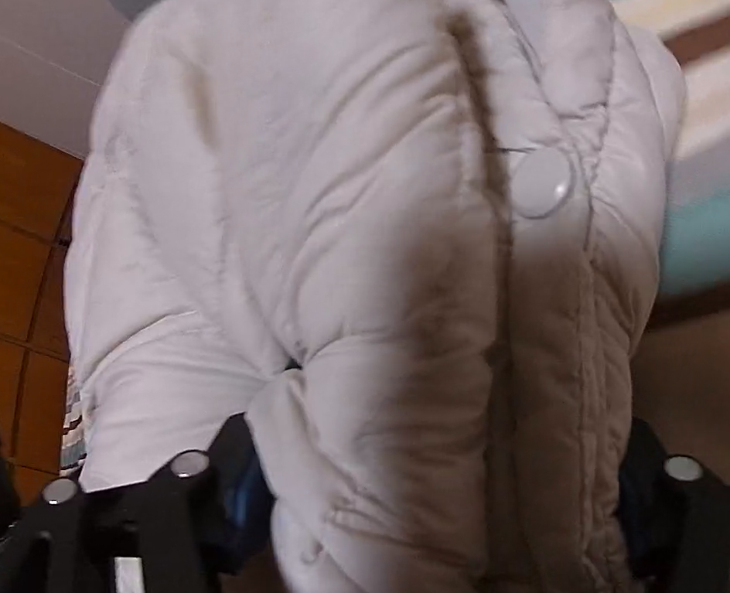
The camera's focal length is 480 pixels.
Is the camera closer to pixel (563, 570) than to pixel (687, 22)? Yes
Which is more close to camera, pixel (578, 437) or pixel (697, 264)? Tell me briefly. It looks like pixel (578, 437) is nearer.
Could you estimate how far pixel (670, 503) is from the camera? Tell me briefly. Close to 62 mm.
Not the pixel distance, the real one: how far is pixel (578, 437) from pixel (562, 230)? Tell me briefly. Straight line: 37 mm.
Estimate how far from the lens pixel (562, 230) is. Tell me briefly. It's 80 mm away.
